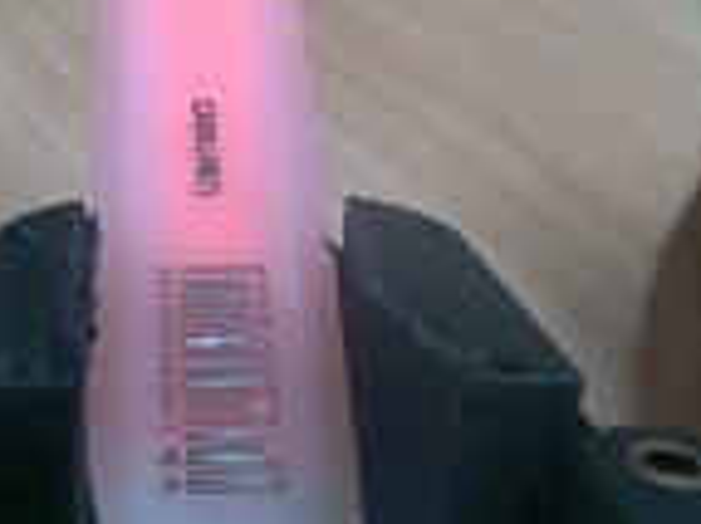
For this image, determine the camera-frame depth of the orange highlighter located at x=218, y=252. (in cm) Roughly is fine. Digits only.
9
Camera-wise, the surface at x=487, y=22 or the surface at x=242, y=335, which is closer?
surface at x=242, y=335
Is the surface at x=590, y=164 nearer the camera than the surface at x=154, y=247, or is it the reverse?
surface at x=154, y=247
